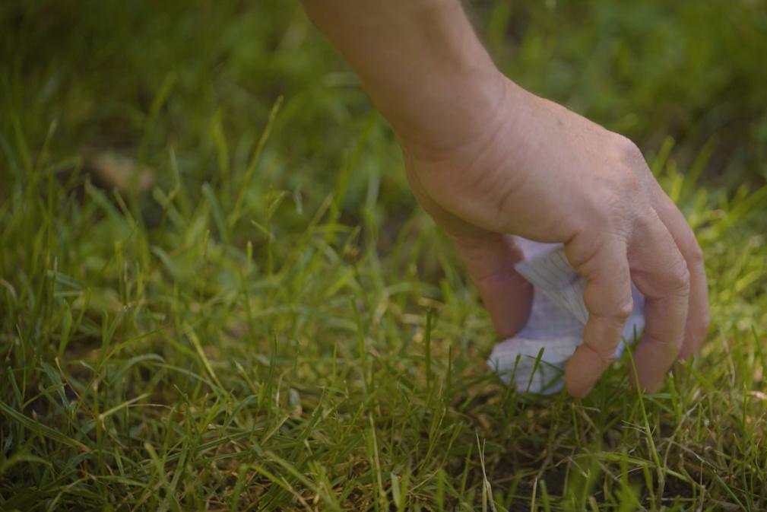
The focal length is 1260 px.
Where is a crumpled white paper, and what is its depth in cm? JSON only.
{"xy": [552, 321], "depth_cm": 62.3}
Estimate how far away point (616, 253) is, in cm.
53.3
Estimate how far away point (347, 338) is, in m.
0.697
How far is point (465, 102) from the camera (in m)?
0.511
